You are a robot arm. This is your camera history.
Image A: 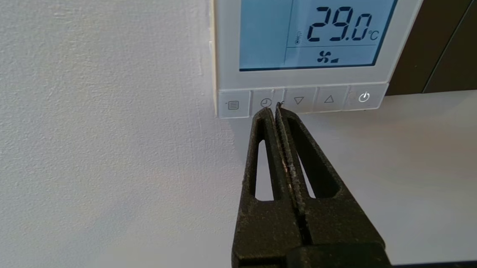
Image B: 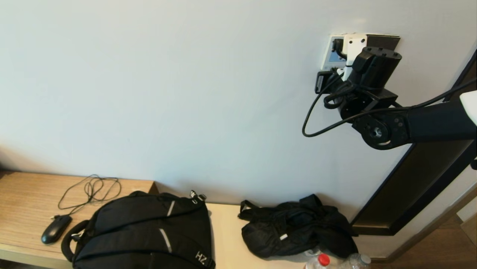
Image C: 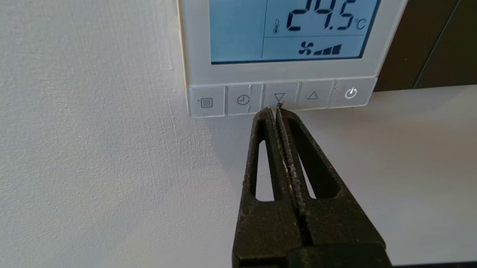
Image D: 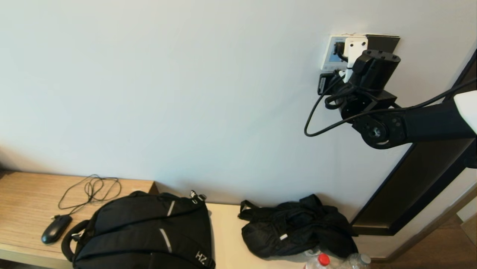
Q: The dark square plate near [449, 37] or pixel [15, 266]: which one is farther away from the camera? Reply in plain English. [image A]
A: For the dark square plate near [449, 37] versus pixel [15, 266], the deeper object is pixel [15, 266].
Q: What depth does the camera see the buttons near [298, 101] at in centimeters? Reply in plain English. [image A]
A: The camera sees the buttons near [298, 101] at a depth of 13.3 centimeters.
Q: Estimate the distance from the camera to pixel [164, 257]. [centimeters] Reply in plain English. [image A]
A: The depth at pixel [164, 257] is 22.9 centimeters.
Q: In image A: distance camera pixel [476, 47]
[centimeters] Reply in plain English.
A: Pixel [476, 47] lies at roughly 13.8 centimeters from the camera.
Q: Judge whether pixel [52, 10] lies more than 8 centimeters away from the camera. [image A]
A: yes
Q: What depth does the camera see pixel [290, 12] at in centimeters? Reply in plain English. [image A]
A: Relative to the camera, pixel [290, 12] sits at a depth of 10.7 centimeters.
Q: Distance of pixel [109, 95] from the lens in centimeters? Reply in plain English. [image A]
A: The depth of pixel [109, 95] is 13.4 centimeters.
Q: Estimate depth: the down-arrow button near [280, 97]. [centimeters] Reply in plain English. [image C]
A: The depth of the down-arrow button near [280, 97] is 12.1 centimeters.
